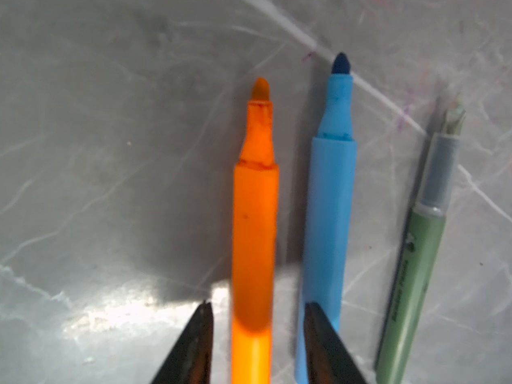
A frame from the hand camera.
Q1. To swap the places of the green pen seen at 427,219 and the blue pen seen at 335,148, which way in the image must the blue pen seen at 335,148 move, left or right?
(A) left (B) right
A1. (B) right

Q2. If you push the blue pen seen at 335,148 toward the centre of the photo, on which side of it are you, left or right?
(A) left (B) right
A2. (B) right

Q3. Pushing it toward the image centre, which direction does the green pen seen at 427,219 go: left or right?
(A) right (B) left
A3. (B) left

